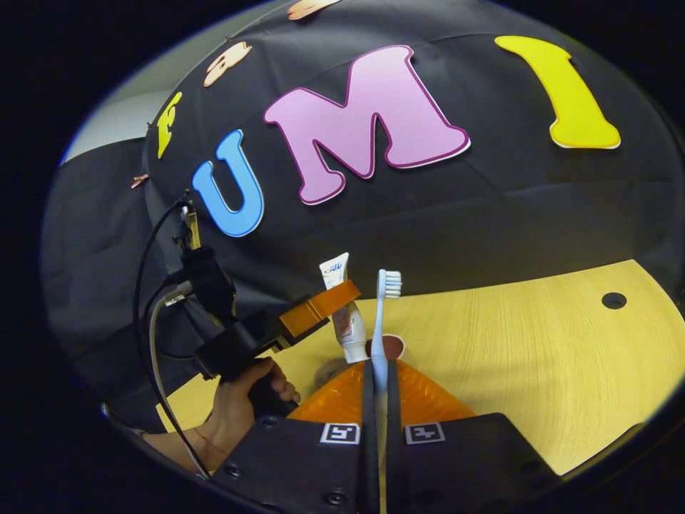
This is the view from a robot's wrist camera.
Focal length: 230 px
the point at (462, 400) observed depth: 0.208 m
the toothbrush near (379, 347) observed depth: 0.138 m
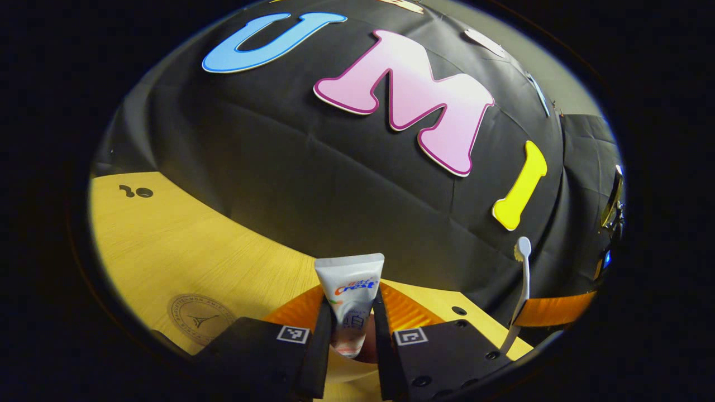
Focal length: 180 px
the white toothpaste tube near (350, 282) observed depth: 0.090 m
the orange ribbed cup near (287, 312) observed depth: 0.083 m
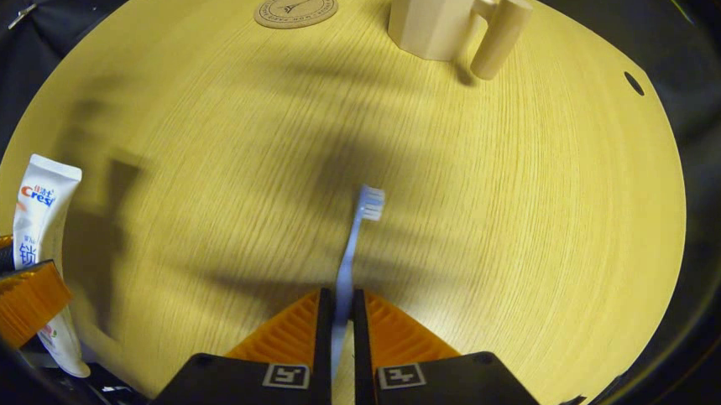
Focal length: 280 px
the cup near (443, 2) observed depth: 0.127 m
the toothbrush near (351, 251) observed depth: 0.151 m
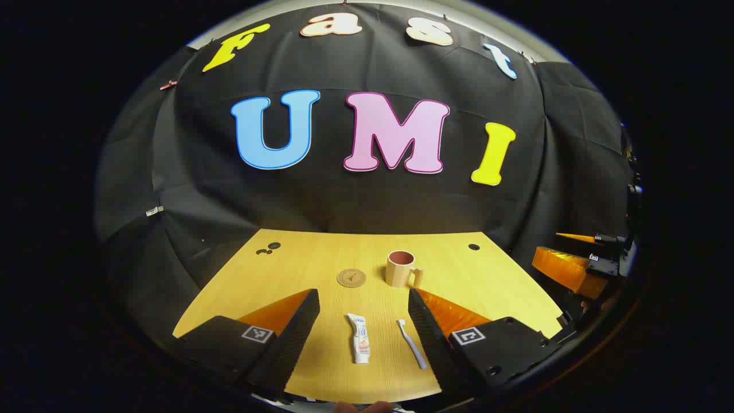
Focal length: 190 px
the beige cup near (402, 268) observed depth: 0.461 m
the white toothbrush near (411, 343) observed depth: 0.292 m
